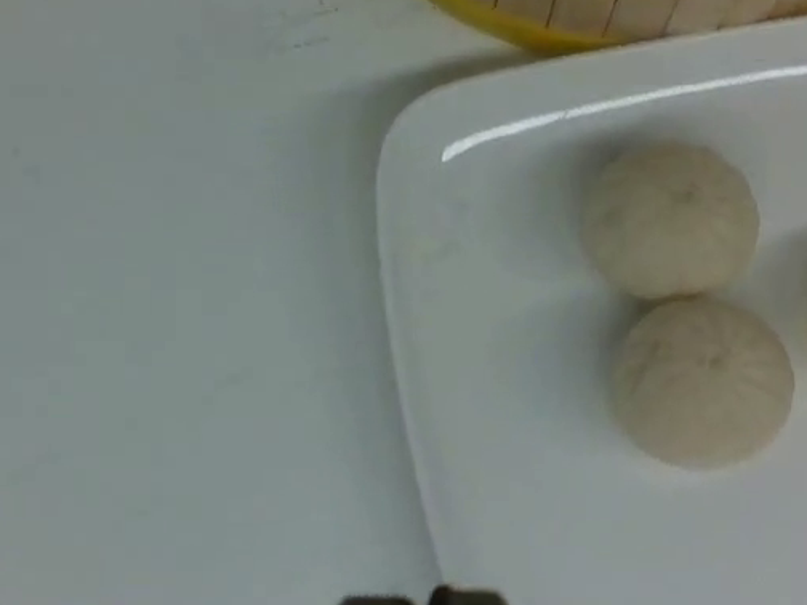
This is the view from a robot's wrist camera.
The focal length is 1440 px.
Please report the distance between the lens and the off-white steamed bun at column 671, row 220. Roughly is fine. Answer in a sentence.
It's 422 mm away.
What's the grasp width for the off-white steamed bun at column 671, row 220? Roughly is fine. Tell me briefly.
Around 51 mm across.
